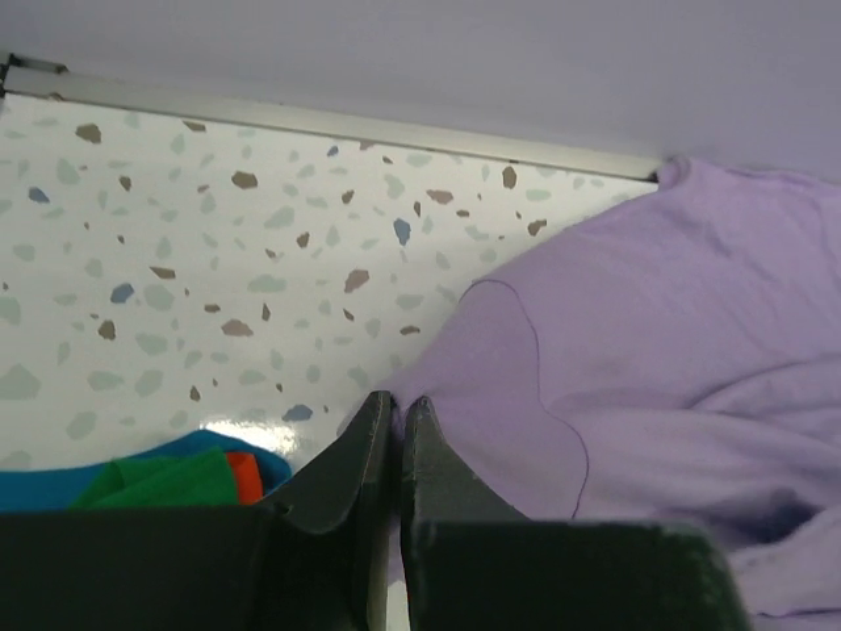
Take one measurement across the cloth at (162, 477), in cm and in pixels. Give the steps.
Actual span ≈ 7.5 cm
Edges: (94, 480), (233, 475)
Apparent span = sqrt((233 - 94)^2 + (480 - 475)^2) = 139 px
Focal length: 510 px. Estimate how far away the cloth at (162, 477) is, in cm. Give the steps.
Depth = focal length * actual span / apparent span = 510 * 7.5 / 139 = 27.5 cm
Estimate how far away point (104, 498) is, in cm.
26.7
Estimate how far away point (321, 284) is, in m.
0.370
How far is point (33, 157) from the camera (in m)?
0.361
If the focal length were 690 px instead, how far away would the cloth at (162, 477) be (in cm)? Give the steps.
Depth = focal length * actual span / apparent span = 690 * 7.5 / 139 = 37.2 cm
